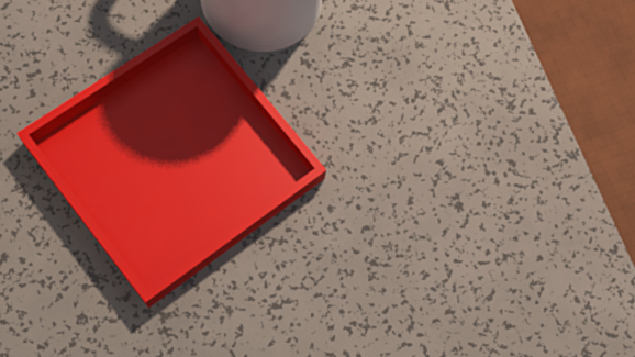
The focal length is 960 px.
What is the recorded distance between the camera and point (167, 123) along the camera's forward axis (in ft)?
1.93

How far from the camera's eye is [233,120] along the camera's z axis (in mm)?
591

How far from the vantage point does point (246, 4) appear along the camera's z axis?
0.56 meters

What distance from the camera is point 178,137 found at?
585mm

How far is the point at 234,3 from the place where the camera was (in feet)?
1.84

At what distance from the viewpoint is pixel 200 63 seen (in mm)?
602

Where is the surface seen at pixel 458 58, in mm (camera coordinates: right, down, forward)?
(91, -77, 618)

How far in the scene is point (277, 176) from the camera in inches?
22.87

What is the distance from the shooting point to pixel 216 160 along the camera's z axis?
1.909 feet

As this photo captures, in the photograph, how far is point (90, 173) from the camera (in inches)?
22.63

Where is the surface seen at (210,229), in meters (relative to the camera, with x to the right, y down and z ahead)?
(-0.062, 0.030, 0.568)
